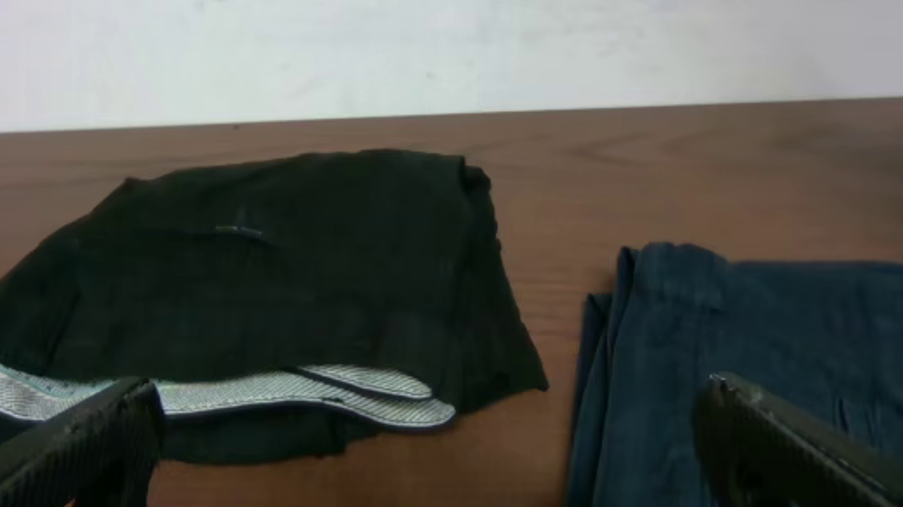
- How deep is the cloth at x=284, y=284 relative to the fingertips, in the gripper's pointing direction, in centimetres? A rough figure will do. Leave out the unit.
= 17
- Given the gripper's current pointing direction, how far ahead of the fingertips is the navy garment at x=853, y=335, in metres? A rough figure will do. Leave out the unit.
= 0.15
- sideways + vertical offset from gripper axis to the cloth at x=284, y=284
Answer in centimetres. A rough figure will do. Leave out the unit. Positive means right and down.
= [-8, 9]
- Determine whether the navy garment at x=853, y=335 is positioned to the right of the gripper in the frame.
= yes
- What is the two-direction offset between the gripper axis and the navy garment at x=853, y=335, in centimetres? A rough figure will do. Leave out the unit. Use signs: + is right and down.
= [21, 11]
